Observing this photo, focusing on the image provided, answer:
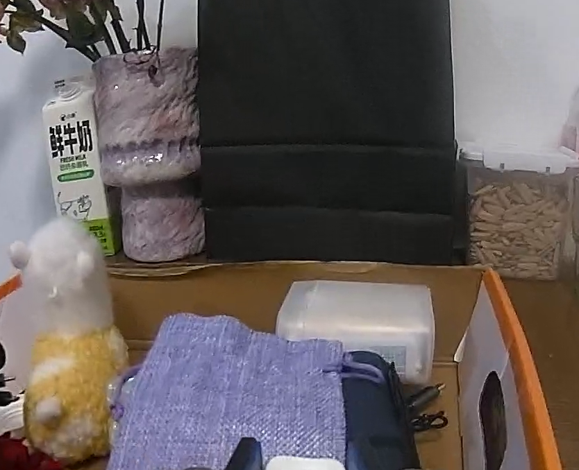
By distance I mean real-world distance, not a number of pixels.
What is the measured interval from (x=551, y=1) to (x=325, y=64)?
0.271 metres

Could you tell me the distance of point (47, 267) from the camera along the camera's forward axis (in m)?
0.258

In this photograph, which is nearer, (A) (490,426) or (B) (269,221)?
(A) (490,426)

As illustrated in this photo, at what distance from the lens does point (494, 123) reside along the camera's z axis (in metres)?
0.538

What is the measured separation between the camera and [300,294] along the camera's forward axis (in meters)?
0.299

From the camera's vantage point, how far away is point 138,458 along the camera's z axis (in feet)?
0.602

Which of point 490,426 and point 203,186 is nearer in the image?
point 490,426

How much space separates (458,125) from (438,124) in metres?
0.124

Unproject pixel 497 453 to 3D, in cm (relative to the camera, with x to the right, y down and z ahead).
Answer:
(8.6, 8.7, 18.7)

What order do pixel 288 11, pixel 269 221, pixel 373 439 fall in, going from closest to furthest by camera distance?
pixel 373 439
pixel 288 11
pixel 269 221

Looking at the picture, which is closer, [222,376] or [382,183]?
[222,376]

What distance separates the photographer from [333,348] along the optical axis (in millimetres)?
241

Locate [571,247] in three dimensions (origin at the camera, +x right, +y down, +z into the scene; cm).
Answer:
(27.3, 0.3, 45.2)

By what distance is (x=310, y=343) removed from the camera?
0.243 m

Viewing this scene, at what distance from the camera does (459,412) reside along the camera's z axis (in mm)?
270

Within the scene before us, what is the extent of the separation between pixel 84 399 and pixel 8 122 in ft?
2.225

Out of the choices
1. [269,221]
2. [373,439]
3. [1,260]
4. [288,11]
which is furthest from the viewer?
[1,260]

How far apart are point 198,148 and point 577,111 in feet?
1.349

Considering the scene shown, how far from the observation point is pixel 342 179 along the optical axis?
0.492m

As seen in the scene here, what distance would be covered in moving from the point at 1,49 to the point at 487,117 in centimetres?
72.1

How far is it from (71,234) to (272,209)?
0.274m

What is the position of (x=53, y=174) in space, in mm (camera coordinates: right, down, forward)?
(-296, -86, 606)

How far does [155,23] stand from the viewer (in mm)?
529
